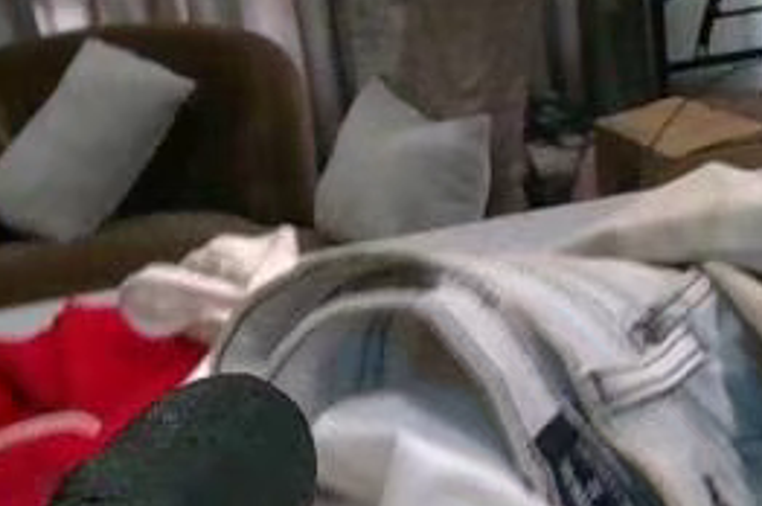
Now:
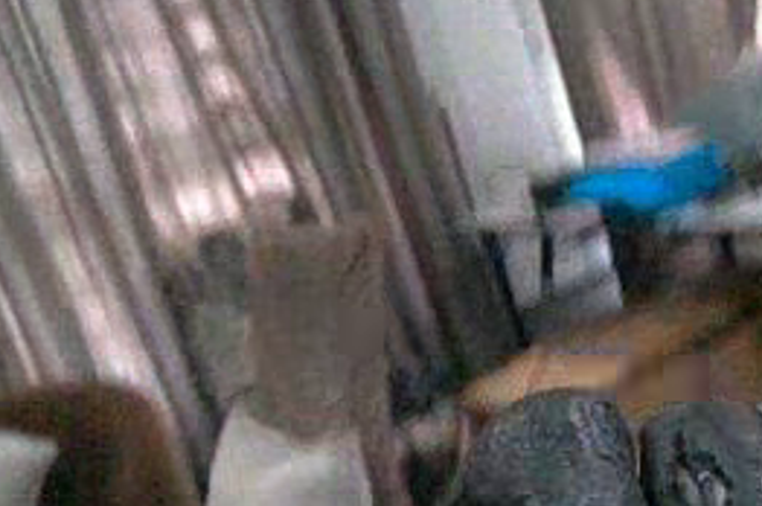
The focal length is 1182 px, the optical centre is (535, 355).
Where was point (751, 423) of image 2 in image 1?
on the gripper
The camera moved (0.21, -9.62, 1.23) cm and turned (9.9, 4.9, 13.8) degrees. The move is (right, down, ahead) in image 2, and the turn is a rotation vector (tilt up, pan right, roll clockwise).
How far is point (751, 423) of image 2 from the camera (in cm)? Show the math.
Same point in image 1: it moves with the camera, so can't triangulate
Depth ≈ 8.2 cm
